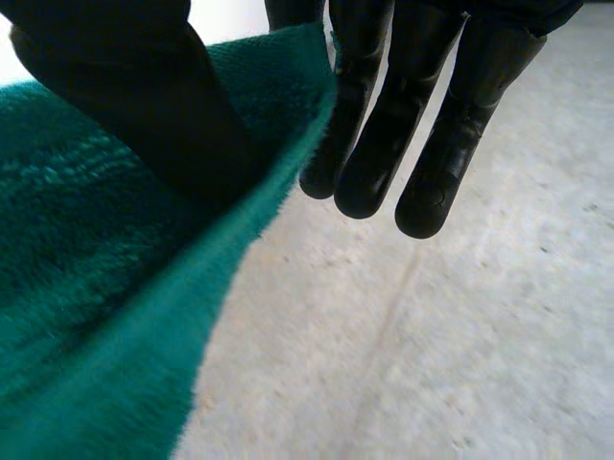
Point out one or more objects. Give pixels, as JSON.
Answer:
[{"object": "towel", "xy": [86, 316]}]

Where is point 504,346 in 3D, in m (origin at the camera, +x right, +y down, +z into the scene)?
(0.349, 0.209, 0.654)

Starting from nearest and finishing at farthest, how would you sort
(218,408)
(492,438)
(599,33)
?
(492,438)
(218,408)
(599,33)

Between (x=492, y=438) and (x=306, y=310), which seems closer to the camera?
(x=492, y=438)

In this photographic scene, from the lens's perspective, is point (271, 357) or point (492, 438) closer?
point (492, 438)

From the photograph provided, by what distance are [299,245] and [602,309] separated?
58.4 cm

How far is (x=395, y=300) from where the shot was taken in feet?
2.466

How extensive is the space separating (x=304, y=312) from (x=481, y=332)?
0.337 meters

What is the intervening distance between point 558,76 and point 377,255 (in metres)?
0.688

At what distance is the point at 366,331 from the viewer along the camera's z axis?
2.406 ft

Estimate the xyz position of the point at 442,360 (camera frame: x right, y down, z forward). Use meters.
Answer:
(0.247, 0.238, 0.668)

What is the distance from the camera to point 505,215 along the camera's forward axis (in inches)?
31.06

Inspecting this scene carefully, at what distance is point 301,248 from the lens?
2.874 feet

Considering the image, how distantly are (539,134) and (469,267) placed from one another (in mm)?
397

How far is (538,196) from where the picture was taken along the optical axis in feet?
2.602

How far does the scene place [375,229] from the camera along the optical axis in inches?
33.56

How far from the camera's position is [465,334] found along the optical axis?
2.233ft

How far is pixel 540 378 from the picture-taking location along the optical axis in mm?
613
